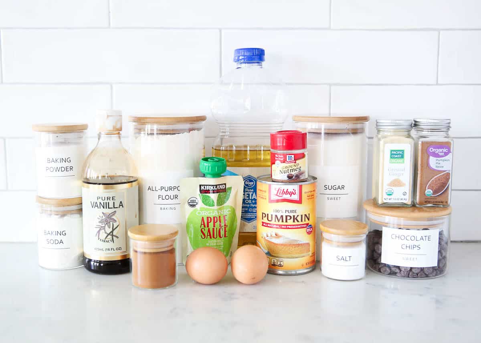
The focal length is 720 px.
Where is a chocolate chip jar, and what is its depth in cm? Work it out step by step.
Location: (408, 240)
Endpoints: (367, 234), (448, 247)
Apparent span = √((448 − 367)² + (247 − 234)²) = 82 px
True span ≈ 9.9 cm
Depth = focal length × true span / apparent span = 720 × 9.9 / 82 = 86.9 cm
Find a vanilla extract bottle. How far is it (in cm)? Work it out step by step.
Location: (109, 199)
Endpoints: (108, 273), (110, 110)
Apparent span = √((110 − 108)² + (273 − 110)²) = 163 px
True span ≈ 20.1 cm
Depth = focal length × true span / apparent span = 720 × 20.1 / 163 = 88.8 cm
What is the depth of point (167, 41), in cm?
100.4
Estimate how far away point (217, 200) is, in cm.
89.4
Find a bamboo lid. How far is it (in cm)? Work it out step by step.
Location: (407, 211)
Endpoints: (364, 207), (450, 213)
Apparent span = √((450 − 364)² + (213 − 207)²) = 86 px
True span ≈ 10.3 cm
Depth = focal length × true span / apparent span = 720 × 10.3 / 86 = 86.2 cm
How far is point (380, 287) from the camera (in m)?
0.858
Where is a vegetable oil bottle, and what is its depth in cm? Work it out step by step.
Location: (248, 127)
Endpoints: (245, 243), (249, 47)
Apparent span = √((249 − 245)² + (243 − 47)²) = 196 px
True span ≈ 27.4 cm
Depth = focal length × true span / apparent span = 720 × 27.4 / 196 = 100.7 cm
